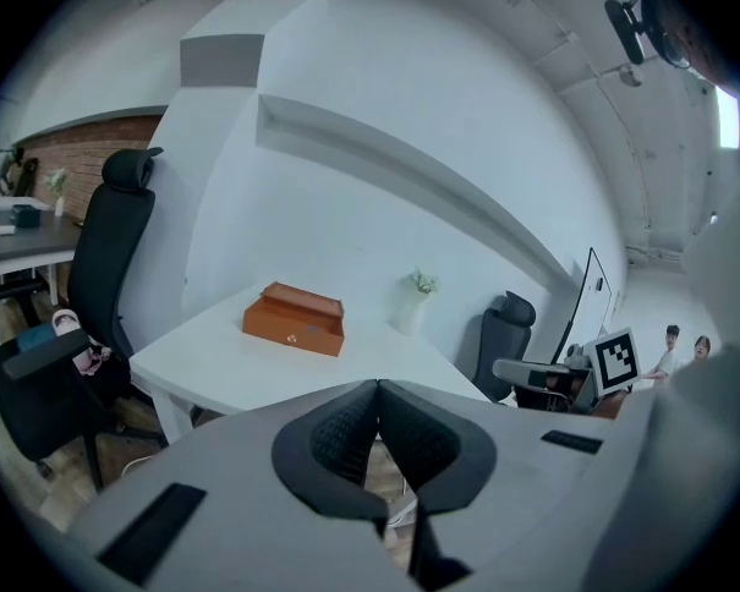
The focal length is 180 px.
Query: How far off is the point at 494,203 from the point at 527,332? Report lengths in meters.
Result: approx 0.960 meters
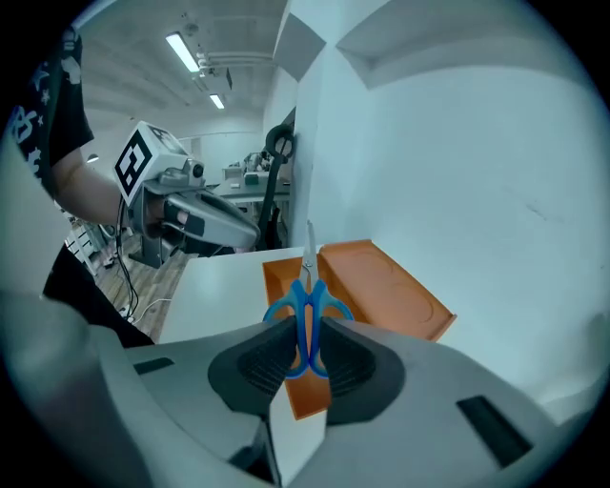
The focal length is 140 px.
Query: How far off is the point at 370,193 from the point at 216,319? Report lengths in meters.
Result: approx 0.629 meters
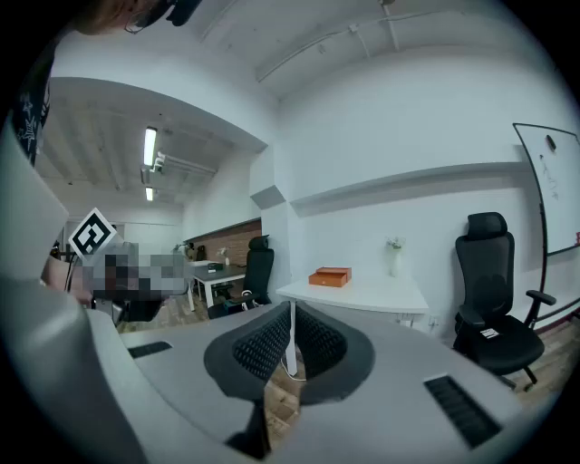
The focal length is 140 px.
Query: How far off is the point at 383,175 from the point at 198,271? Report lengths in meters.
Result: approx 2.424 meters
